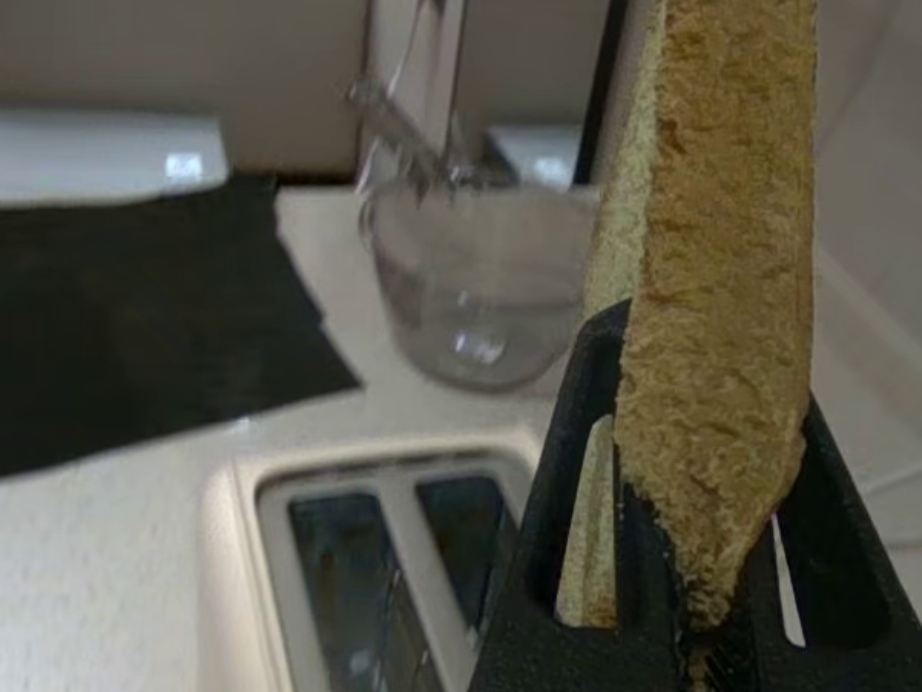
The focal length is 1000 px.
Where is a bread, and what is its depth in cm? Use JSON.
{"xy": [723, 303], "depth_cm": 9.2}
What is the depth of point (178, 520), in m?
0.510
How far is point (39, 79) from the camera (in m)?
1.913
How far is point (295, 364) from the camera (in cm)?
62.4
